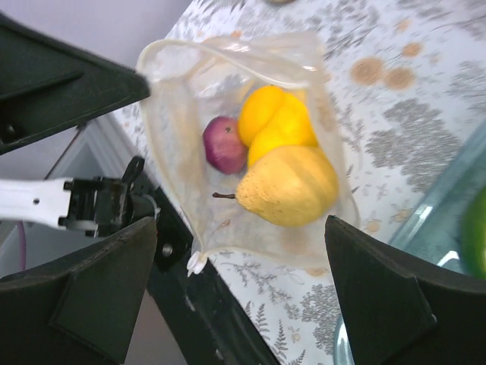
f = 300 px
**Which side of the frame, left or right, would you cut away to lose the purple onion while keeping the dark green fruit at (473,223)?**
left

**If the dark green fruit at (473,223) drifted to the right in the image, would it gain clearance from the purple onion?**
yes

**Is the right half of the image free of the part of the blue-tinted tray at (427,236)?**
no

